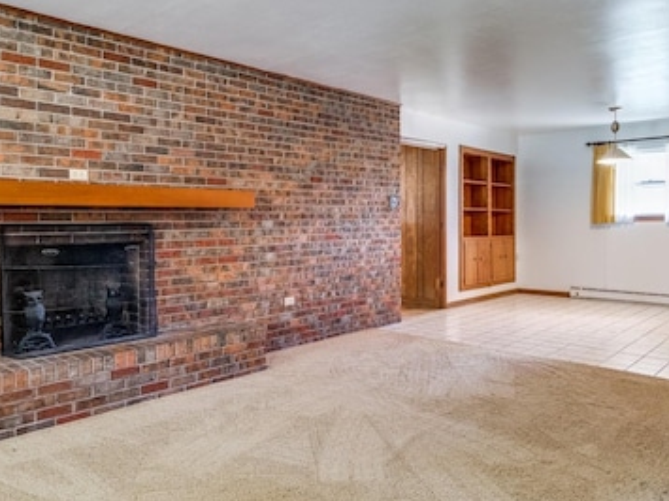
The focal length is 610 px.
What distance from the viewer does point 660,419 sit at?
3394mm

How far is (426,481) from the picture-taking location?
2.61m

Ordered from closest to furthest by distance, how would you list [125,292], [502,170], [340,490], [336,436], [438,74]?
[340,490] → [336,436] → [125,292] → [438,74] → [502,170]

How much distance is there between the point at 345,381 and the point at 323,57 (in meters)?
2.41

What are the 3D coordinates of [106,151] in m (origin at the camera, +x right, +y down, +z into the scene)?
(-1.50, -0.65, 4.00)

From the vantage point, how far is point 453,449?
9.69ft

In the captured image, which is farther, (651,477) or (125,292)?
(125,292)

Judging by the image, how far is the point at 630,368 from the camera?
4.58 meters

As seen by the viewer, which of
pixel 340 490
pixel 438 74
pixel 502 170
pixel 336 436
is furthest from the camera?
pixel 502 170

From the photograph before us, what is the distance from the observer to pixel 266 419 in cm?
341

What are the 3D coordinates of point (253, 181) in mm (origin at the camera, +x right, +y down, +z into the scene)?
(-664, -563, 4984)

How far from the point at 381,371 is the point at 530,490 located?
78.1 inches

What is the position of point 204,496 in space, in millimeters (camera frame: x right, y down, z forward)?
(-529, 998, 2481)

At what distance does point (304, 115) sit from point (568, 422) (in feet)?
11.0

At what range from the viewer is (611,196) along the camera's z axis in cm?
813

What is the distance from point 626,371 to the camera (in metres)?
4.44

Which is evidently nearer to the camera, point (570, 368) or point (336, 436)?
point (336, 436)

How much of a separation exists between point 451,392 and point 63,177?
279 cm

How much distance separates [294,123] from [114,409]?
9.38ft

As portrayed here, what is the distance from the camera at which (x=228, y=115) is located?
478cm

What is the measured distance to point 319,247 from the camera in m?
5.58

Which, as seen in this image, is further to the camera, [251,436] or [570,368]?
[570,368]

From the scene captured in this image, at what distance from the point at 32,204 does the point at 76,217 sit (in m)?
0.47
